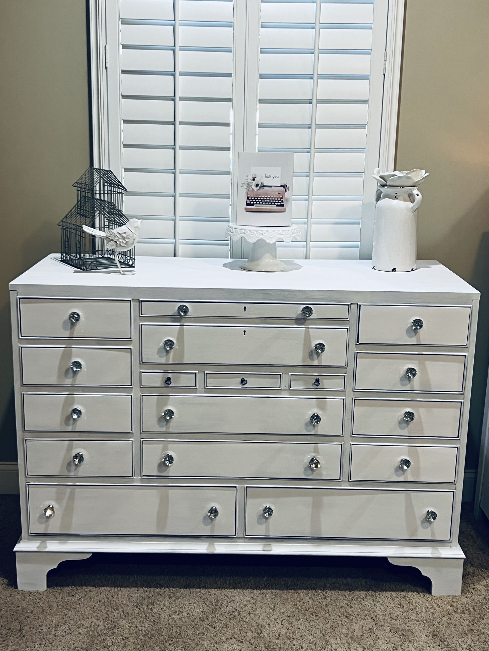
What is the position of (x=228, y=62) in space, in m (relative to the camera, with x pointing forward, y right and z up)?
(2.28, -0.06, 0.91)

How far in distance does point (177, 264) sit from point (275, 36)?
2.78ft

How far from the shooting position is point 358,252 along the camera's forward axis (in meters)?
2.43

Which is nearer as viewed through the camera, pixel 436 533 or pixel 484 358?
pixel 436 533

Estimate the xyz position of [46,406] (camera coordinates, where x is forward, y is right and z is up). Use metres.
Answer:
(2.01, -0.60, -0.25)

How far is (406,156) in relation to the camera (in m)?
2.37

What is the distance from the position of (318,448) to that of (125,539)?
2.22 feet

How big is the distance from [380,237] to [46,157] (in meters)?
1.21

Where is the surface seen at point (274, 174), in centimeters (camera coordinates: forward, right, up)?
(216, 10, 50)

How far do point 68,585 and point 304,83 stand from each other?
185 centimetres

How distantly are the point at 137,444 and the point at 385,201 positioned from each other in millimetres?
1120

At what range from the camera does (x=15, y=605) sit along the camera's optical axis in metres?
2.02

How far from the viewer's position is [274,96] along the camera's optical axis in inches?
90.4

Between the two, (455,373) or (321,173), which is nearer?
(455,373)

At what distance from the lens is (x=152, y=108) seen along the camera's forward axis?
2309 millimetres

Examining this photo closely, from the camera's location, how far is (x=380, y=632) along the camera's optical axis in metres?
1.93

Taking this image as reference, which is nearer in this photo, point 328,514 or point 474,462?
point 328,514

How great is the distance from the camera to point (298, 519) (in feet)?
6.82

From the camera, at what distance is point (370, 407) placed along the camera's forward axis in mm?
2012

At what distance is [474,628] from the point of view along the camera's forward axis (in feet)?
6.42

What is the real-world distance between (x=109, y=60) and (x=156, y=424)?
4.11 feet
